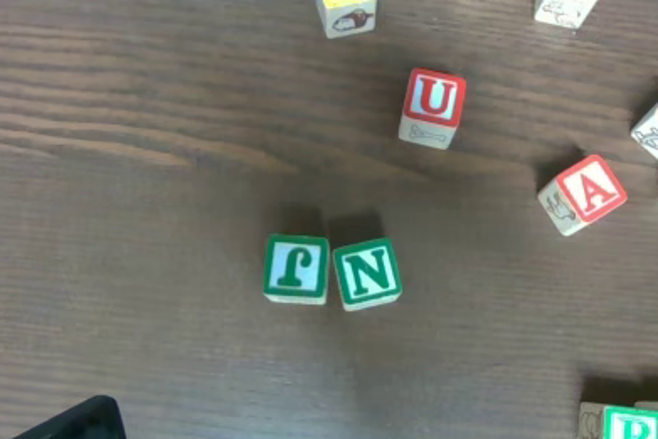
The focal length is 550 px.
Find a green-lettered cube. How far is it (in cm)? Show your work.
Location: (297, 253)
Endpoints: (294, 301), (298, 236)
Size in pixels = √((298 - 294)² + (301 - 236)²) = 65 px
Physical size ≈ 3.2 cm
Distance from the camera = focal length · physical size / size in pixels = 550 · 3.2 / 65 = 27.1 cm
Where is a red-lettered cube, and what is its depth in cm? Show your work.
Location: (581, 195)
Endpoints: (550, 216), (613, 174)
Size in pixels = √((613 - 550)² + (216 - 174)²) = 76 px
Physical size ≈ 3.9 cm
Distance from the camera = focal length · physical size / size in pixels = 550 · 3.9 / 76 = 28.2 cm
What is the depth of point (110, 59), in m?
0.32
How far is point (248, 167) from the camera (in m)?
0.31
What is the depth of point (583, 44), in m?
0.34
